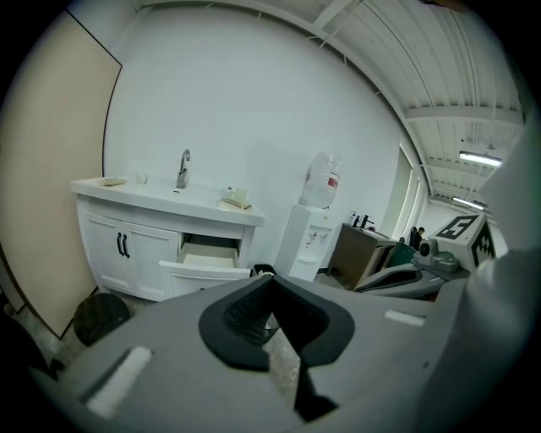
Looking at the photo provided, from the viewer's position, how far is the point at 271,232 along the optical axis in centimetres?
114.3

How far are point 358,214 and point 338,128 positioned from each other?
1092mm

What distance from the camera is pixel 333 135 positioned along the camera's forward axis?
1062mm

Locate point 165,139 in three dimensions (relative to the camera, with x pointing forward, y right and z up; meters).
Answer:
(0.668, -0.735, 0.531)

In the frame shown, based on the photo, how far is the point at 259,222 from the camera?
53.7cm

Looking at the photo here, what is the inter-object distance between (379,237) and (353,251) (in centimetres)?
43.2

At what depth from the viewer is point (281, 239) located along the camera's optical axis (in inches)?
47.18

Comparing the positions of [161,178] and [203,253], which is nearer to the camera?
[203,253]

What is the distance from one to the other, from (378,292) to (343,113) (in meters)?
1.632

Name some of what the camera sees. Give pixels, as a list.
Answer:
- water dispenser (309, 238)

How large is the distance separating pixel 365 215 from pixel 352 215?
1.097 feet

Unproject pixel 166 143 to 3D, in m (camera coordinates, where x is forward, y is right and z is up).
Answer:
(0.678, -0.729, 0.508)

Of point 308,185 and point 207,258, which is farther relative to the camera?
point 308,185

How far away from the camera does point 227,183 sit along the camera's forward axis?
0.912m

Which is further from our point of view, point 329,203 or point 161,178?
point 329,203

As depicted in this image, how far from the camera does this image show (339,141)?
110.2 centimetres

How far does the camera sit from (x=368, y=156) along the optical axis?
1284 millimetres

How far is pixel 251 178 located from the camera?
953 millimetres
